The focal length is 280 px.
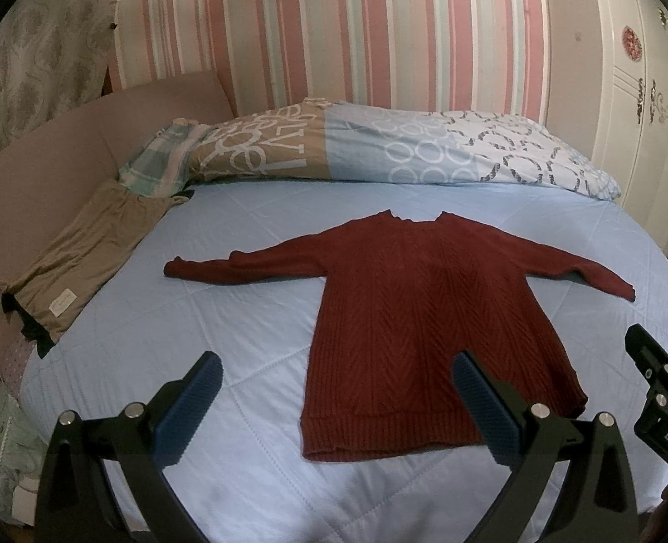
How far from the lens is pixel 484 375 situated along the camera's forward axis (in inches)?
3.37

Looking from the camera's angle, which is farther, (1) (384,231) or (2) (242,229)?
(2) (242,229)

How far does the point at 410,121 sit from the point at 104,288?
1.160 meters

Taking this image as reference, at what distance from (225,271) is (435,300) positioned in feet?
1.354

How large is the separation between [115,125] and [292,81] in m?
1.126

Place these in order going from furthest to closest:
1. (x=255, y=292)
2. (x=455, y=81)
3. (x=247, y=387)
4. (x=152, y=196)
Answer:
(x=455, y=81) > (x=152, y=196) > (x=255, y=292) > (x=247, y=387)

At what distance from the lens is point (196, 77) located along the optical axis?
1.281m

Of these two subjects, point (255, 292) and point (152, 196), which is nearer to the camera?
point (255, 292)

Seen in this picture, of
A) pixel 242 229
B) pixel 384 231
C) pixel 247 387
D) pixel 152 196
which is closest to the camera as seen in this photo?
pixel 247 387

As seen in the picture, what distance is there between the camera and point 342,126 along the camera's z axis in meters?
0.872

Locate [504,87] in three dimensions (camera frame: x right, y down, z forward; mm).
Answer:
(1080, -1160, 1237)

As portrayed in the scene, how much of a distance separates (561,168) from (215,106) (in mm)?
1893

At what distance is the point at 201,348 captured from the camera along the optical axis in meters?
0.417

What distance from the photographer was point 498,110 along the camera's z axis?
1351 millimetres

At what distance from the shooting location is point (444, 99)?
1403 millimetres

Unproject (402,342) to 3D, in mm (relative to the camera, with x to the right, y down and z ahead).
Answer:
(100, 103, 393)

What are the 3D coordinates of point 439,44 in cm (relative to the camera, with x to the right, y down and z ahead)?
(62.6, -135.1, 117.1)

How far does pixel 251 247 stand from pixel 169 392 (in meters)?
0.577

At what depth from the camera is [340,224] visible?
67.9cm

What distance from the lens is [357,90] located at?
1.470 m

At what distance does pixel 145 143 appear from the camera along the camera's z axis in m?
0.973

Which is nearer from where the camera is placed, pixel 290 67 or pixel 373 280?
pixel 373 280

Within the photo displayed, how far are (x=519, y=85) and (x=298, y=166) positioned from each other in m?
1.587
